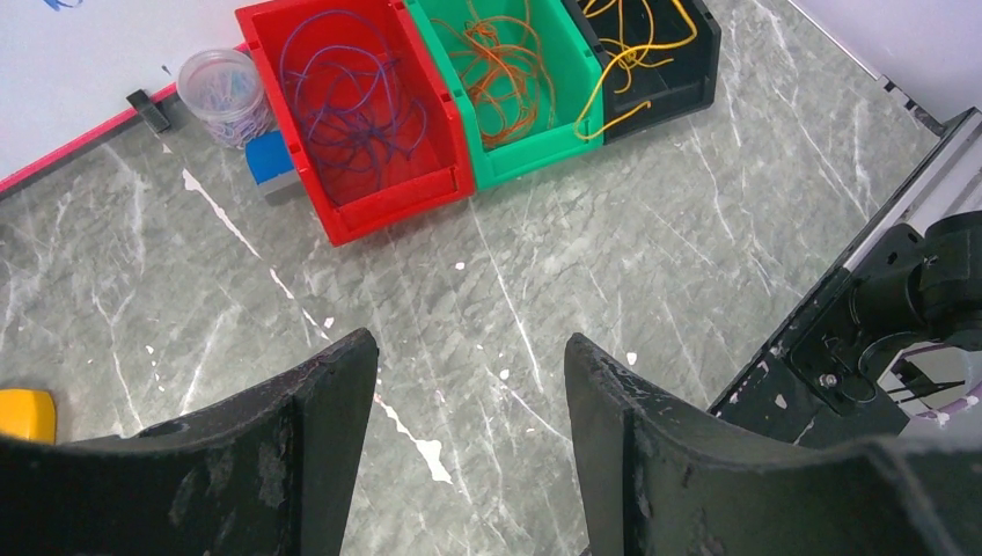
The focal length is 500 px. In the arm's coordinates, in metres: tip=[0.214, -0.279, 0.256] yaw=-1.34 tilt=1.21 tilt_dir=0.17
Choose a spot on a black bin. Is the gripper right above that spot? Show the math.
Black bin: pixel (676, 86)
Spot straight below the gripper: (433, 404)
Gap right in the picture ≈ 0.217 m
Gap up in the picture ≈ 0.299 m
Picture right, in the arm's axes = (cos(yaw), sin(yaw)) = (cos(-1.34), sin(-1.34)) = (0.229, -0.973)
Picture up, in the arm's axes = (-sin(yaw), cos(yaw)) = (0.973, 0.229)
Move = gap right · picture right + gap up · picture up = 0.217 · (0.229, -0.973) + 0.299 · (0.973, 0.229) = (0.341, -0.143) m
New position = tip + move = (0.214, -0.279) + (0.341, -0.143) = (0.555, -0.422) m
Length of the move = √(0.341² + (-0.143)²) = 0.370 m
Lined up (within 0.02 m)? 0.370 ≥ 0.02, so no
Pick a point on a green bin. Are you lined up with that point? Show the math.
Green bin: pixel (547, 145)
Spot straight below the gripper: (433, 404)
Gap right in the picture ≈ 0.081 m
Gap up in the picture ≈ 0.203 m
Picture right, in the arm's axes = (cos(yaw), sin(yaw)) = (cos(-1.34), sin(-1.34)) = (0.229, -0.973)
Picture up, in the arm's axes = (-sin(yaw), cos(yaw)) = (0.973, 0.229)
Move = gap right · picture right + gap up · picture up = 0.081 · (0.229, -0.973) + 0.203 · (0.973, 0.229) = (0.216, -0.032) m
New position = tip + move = (0.214, -0.279) + (0.216, -0.032) = (0.430, -0.311) m
Length of the move = √(0.216² + (-0.032)²) = 0.218 m
Lined up (within 0.02 m)? 0.218 ≥ 0.02, so no
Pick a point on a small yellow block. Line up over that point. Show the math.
Small yellow block: pixel (26, 404)
Spot straight below the gripper: (433, 404)
Gap right in the picture ≈ -0.268 m
Gap up in the picture ≈ -0.009 m
Picture right, in the arm's axes = (cos(yaw), sin(yaw)) = (cos(-1.34), sin(-1.34)) = (0.229, -0.973)
Picture up, in the arm's axes = (-sin(yaw), cos(yaw)) = (0.973, 0.229)
Move = gap right · picture right + gap up · picture up = -0.268 · (0.229, -0.973) + (-0.009) · (0.973, 0.229) = (-0.070, 0.259) m
New position = tip + move = (0.214, -0.279) + (-0.070, 0.259) = (0.144, -0.020) m
Length of the move = √((-0.070)² + 0.259²) = 0.268 m
Lined up before moving (within 0.02 m)? 0.268 ≥ 0.02, so no
